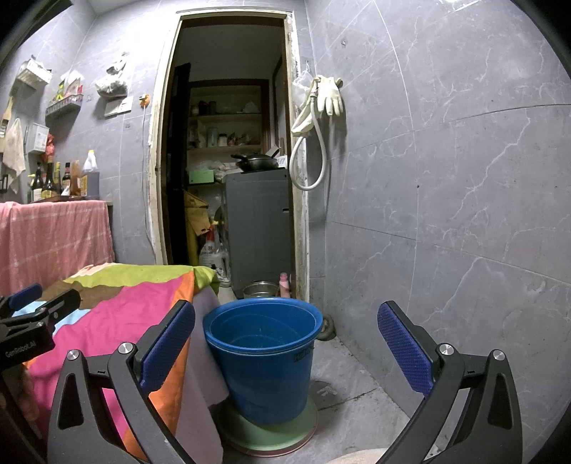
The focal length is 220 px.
Question: Looking at this photo, what's the depth of the point at (166, 326)? [inches]
Answer: Roughly 3 inches

Question: So how far away from us is the point at (287, 318) in this picture? [inches]
Answer: Roughly 22 inches

Question: Which is closest to the camera between the point at (111, 338) and the point at (285, 282)?
Answer: The point at (111, 338)

Question: What is the Euclidean distance between the point at (226, 192) and the point at (166, 326)? [inches]
Answer: Roughly 51 inches

Question: How far does the point at (190, 97) lie from the point of view of this shot? [inches]
Answer: Roughly 72 inches

Question: Which of the point at (226, 192) and the point at (355, 397) is the camera farther from?
Answer: The point at (226, 192)

